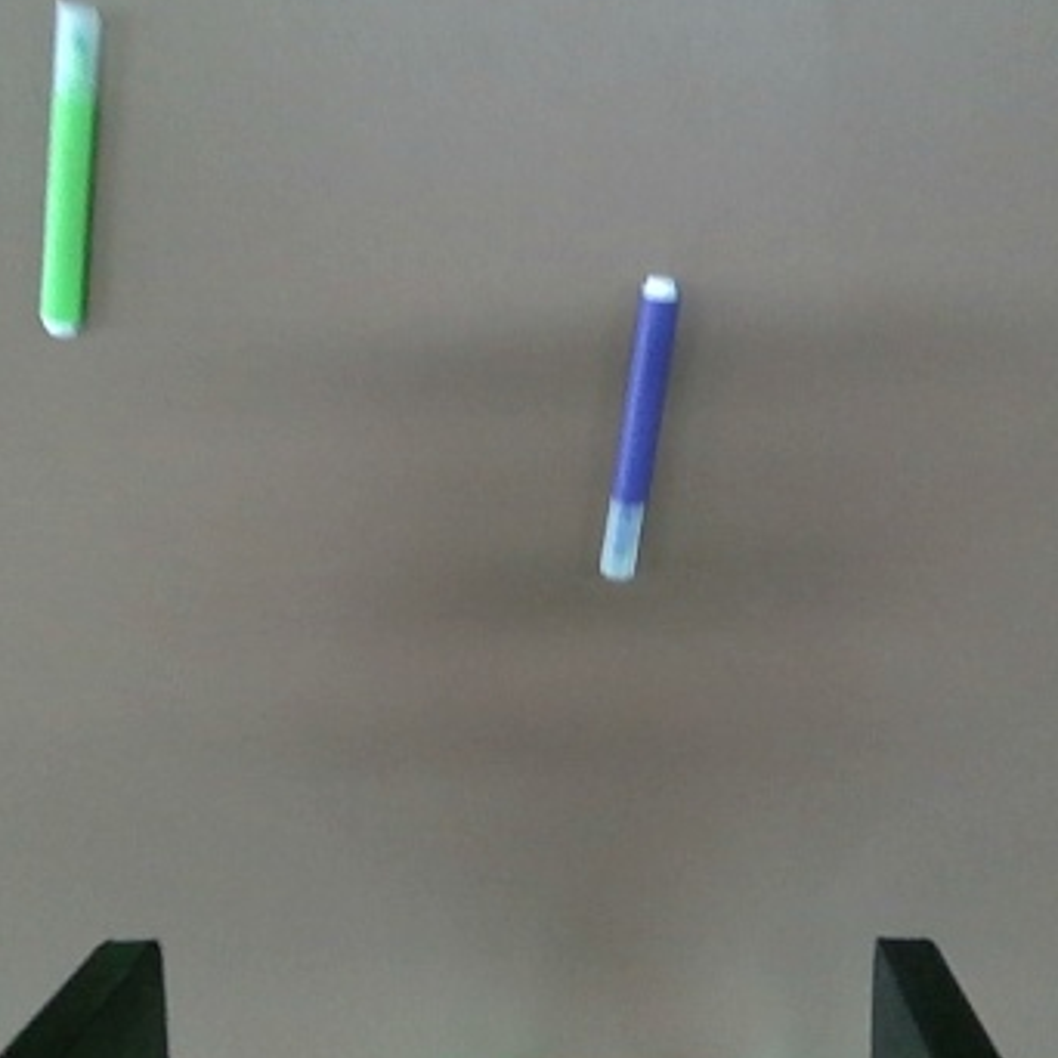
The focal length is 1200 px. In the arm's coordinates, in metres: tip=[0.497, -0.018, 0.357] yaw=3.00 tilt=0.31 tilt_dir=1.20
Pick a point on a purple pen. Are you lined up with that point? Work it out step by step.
Purple pen: at (660, 292)
Going straight down, the gripper lands at: (629, 338)
Gap right in the picture ~ 0.012 m
Gap up in the picture ~ 0.020 m
Picture right, in the arm's axes = (cos(yaw), sin(yaw)) = (cos(3.00), sin(3.00)) = (-0.990, 0.141)
Picture up, in the arm's axes = (-sin(yaw), cos(yaw)) = (-0.141, -0.990)
Move = gap right * picture right + gap up * picture up = 0.012 * (-0.990, 0.141) + 0.020 * (-0.141, -0.990) = (-0.015, -0.018) m
Goal = tip + move = (0.497, -0.018) + (-0.015, -0.018) = (0.482, -0.036) m
Length of the move = sqrt((-0.015)**2 + (-0.018)**2) = 0.023 m
Lined up (within 0.02 m)? 0.023 >= 0.02, so no
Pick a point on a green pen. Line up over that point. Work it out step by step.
Green pen: at (75, 54)
Going straight down, the gripper lands at: (629, 338)
Gap right in the picture ~ -0.214 m
Gap up in the picture ~ 0.114 m
Picture right, in the arm's axes = (cos(yaw), sin(yaw)) = (cos(3.00), sin(3.00)) = (-0.990, 0.141)
Picture up, in the arm's axes = (-sin(yaw), cos(yaw)) = (-0.141, -0.990)
Move = gap right * picture right + gap up * picture up = -0.214 * (-0.990, 0.141) + 0.114 * (-0.141, -0.990) = (0.196, -0.143) m
Goal = tip + move = (0.497, -0.018) + (0.196, -0.143) = (0.693, -0.161) m
Length of the move = sqrt(0.196**2 + (-0.143)**2) = 0.243 m
Lined up before moving (within 0.02 m)? 0.243 >= 0.02, so no
